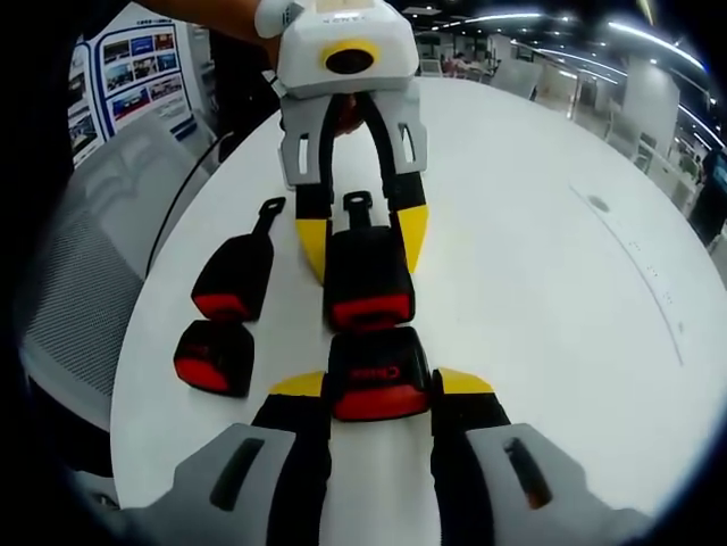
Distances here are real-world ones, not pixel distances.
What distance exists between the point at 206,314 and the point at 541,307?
24.1 centimetres

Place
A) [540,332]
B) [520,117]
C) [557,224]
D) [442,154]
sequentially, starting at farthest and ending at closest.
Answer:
[520,117], [442,154], [557,224], [540,332]

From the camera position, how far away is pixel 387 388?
0.320 feet

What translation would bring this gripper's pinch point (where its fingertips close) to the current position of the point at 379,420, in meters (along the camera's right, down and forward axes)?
(0.000, 0.017, -0.019)

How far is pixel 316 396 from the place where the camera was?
0.271 feet

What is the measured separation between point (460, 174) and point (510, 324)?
0.20 metres

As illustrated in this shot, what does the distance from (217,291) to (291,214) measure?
0.417 feet

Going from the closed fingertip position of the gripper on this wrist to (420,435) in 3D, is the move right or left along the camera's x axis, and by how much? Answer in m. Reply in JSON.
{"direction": "right", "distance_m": 0.022}

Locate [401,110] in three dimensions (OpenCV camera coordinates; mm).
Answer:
(19, -100, 129)

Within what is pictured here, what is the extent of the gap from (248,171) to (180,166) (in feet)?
0.48

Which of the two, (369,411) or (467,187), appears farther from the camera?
(467,187)

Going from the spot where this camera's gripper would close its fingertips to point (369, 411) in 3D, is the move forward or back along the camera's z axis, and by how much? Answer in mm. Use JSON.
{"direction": "back", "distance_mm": 30}

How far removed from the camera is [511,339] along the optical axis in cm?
13.2

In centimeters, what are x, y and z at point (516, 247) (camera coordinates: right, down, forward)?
(12.7, -1.8, 18.3)

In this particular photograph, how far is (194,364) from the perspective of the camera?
0.10m

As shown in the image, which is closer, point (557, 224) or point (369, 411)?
point (369, 411)

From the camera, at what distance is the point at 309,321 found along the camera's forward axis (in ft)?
0.51

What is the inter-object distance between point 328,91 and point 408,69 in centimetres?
4.9

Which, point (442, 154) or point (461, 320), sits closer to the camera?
point (461, 320)

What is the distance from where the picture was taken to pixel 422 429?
0.343ft

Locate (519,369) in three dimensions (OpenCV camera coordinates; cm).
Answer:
(9.1, 6.2, 11.8)

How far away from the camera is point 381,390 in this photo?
9.7 centimetres

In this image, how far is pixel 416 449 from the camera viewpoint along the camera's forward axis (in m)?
0.10

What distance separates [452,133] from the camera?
0.38 m

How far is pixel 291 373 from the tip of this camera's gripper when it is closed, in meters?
0.05

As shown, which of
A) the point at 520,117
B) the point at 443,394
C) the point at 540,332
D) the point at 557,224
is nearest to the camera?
the point at 443,394

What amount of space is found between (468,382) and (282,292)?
0.14 m
